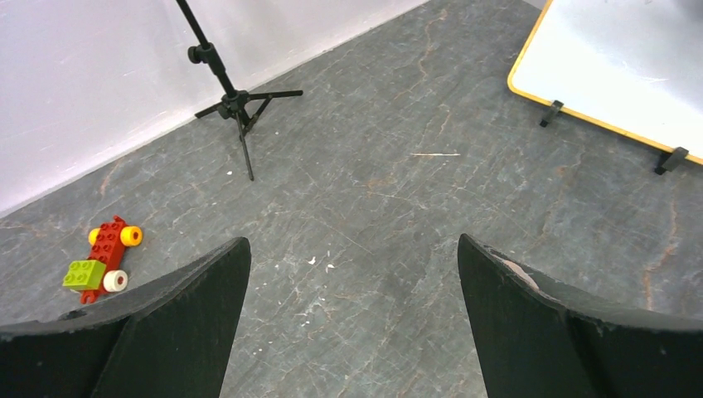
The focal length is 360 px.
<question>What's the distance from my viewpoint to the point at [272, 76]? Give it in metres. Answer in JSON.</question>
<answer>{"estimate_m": 0.65}</answer>
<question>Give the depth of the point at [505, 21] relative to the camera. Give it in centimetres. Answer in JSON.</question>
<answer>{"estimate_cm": 66}</answer>
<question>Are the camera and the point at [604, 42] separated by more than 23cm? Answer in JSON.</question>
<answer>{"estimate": true}</answer>
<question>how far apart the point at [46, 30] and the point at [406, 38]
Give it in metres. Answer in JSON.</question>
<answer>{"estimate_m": 0.54}</answer>
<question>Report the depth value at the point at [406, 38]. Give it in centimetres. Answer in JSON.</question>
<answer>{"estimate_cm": 66}</answer>
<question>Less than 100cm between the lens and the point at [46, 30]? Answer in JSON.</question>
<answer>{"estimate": true}</answer>
